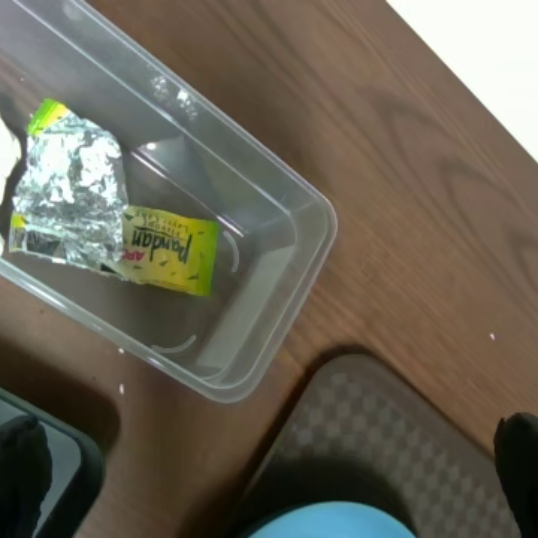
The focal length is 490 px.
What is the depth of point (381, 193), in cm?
43.3
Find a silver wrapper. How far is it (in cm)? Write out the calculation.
Pixel: (72, 187)
Edge pixels: (64, 260), (77, 116)
Apparent span = sqrt((77 - 64)^2 + (260 - 116)^2) = 145 px
Actual span: about 8.7 cm
Distance = focal length * actual span / apparent span = 490 * 8.7 / 145 = 29.4 cm
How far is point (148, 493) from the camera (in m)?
0.314
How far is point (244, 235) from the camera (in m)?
0.366
